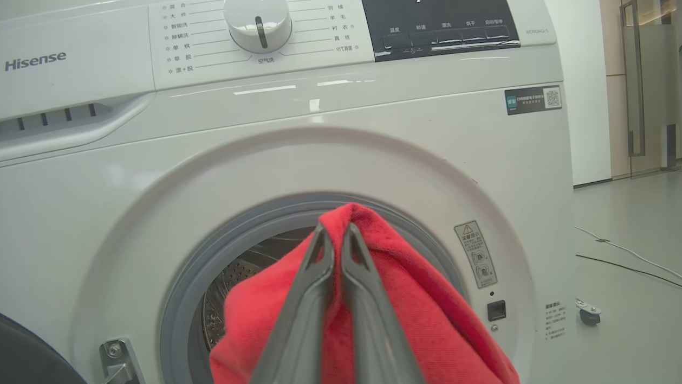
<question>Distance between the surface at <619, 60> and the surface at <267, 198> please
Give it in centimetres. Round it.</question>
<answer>366 centimetres.</answer>
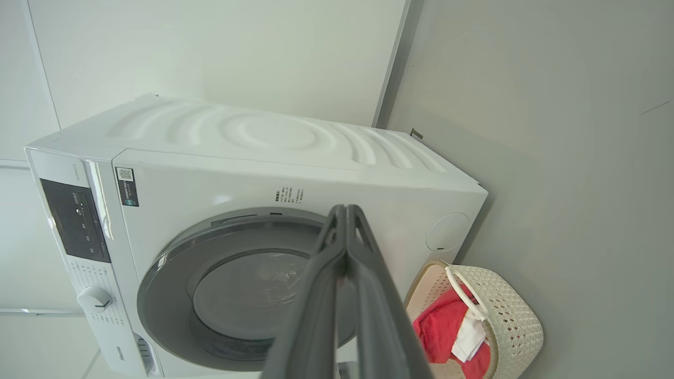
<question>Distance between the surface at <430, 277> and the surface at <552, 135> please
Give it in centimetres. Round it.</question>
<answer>35 centimetres.</answer>
